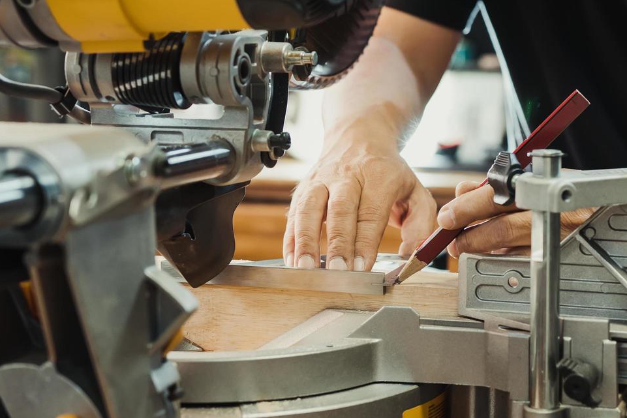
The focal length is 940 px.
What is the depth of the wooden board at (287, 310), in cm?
116.2
